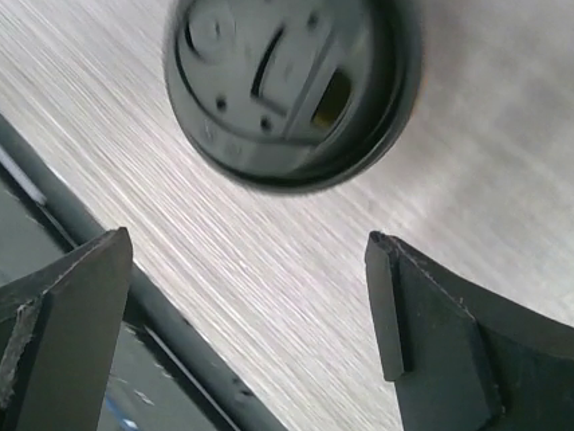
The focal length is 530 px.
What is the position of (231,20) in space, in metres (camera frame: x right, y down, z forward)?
(-0.017, -0.060, 0.159)

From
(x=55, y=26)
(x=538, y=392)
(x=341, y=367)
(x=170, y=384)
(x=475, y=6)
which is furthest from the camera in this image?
(x=170, y=384)

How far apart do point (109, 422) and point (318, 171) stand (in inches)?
11.55

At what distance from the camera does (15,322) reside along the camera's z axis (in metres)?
0.082

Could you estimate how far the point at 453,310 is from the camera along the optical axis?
0.094 meters

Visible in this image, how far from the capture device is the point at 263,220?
0.288 meters

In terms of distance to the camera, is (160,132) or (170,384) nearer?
(160,132)

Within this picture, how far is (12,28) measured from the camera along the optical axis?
330 mm

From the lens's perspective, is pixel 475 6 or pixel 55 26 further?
pixel 55 26

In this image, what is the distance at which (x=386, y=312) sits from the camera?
0.141 metres

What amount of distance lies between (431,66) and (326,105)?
0.105 meters

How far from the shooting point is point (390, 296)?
0.447ft

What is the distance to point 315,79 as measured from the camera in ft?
0.499

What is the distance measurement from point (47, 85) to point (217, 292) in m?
0.174

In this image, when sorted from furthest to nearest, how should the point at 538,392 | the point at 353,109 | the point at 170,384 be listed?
the point at 170,384 > the point at 353,109 > the point at 538,392

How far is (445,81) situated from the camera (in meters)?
0.234

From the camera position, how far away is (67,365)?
104 mm

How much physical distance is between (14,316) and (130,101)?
0.241 m

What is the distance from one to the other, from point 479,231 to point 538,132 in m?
0.050

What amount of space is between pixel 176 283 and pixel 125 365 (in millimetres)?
79

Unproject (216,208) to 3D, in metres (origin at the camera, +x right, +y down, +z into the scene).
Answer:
(-0.040, -0.004, 0.298)

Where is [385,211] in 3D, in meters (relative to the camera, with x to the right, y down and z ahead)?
(0.048, -0.002, 0.260)

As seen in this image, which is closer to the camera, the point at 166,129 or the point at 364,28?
the point at 364,28
